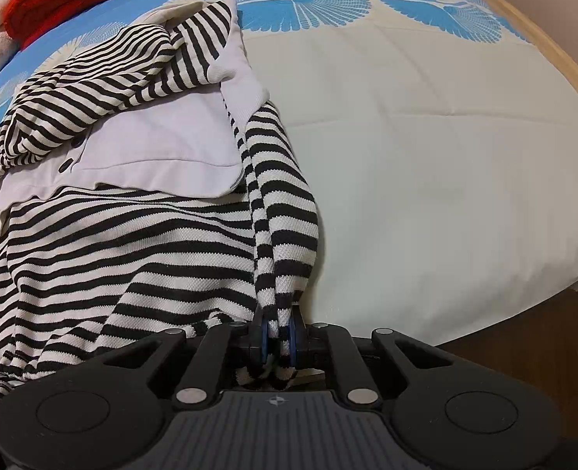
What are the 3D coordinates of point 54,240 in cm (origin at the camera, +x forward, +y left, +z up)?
(19.1, 20.3, -0.3)

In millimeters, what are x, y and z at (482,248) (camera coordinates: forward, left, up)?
(186, -148, -9)

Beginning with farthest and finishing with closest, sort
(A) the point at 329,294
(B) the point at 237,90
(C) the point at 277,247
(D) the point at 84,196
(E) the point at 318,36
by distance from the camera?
(E) the point at 318,36, (B) the point at 237,90, (D) the point at 84,196, (A) the point at 329,294, (C) the point at 277,247

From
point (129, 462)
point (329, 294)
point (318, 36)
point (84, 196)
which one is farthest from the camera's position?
point (318, 36)

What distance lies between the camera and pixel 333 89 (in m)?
0.254

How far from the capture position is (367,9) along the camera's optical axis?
344 millimetres

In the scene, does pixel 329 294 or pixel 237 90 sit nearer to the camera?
pixel 329 294

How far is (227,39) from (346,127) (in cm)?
19.7

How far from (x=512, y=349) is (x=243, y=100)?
29.9 cm

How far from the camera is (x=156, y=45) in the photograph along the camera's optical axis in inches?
10.16

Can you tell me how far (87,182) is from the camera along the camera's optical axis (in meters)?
0.216

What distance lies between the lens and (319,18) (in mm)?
328

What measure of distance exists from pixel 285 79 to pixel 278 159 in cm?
14.1

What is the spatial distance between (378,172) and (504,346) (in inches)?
6.54

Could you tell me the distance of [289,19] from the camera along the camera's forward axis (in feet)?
1.080

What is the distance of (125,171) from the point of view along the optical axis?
0.707 feet

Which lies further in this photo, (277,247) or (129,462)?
(277,247)

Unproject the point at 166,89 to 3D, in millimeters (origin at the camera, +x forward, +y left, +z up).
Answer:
(257, 126, 153)

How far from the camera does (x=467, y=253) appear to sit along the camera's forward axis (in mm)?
184

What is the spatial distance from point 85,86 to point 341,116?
287 millimetres

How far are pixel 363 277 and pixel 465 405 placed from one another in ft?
0.441

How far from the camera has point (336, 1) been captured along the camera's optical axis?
36.0 cm

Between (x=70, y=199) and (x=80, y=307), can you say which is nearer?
(x=80, y=307)
